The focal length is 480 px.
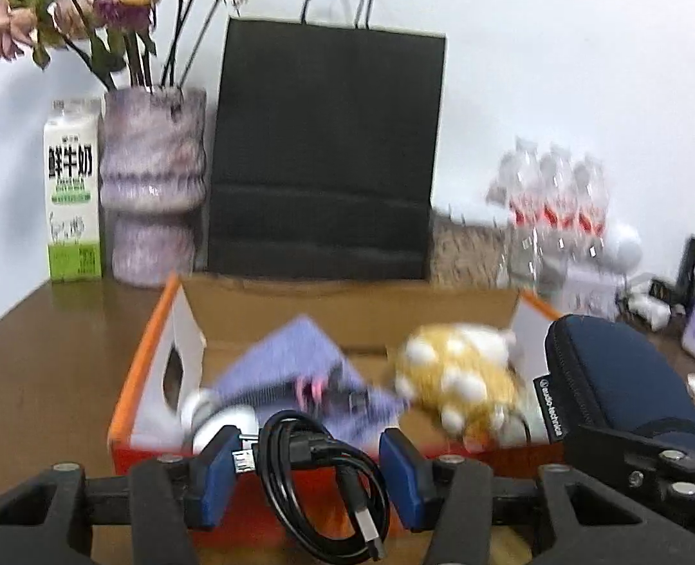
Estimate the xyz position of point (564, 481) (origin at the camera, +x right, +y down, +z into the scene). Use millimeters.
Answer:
(47, 41, 88)

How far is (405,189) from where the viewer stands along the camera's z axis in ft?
1.819

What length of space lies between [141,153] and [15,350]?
258 mm

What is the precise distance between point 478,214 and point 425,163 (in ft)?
0.306

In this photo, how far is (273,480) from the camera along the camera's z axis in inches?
5.01

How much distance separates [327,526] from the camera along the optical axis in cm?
21.1

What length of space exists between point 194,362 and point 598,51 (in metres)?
0.729

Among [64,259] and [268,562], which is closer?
[268,562]

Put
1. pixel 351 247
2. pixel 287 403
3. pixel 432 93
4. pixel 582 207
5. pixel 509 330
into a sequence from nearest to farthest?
pixel 287 403 < pixel 509 330 < pixel 432 93 < pixel 351 247 < pixel 582 207

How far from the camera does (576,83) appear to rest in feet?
2.104

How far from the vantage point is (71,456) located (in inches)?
10.36

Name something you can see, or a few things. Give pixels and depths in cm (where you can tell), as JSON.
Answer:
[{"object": "coiled black cable", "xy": [324, 488]}, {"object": "orange box", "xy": [143, 378], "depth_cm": 24.3}]

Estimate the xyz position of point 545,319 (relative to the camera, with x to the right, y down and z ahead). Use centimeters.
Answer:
(18.3, 3.2, 41.8)

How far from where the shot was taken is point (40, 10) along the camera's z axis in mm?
414

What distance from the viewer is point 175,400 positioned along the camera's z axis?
28.6cm

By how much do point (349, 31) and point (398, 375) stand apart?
0.387 meters

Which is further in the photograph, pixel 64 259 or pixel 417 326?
pixel 64 259

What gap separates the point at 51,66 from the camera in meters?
0.557
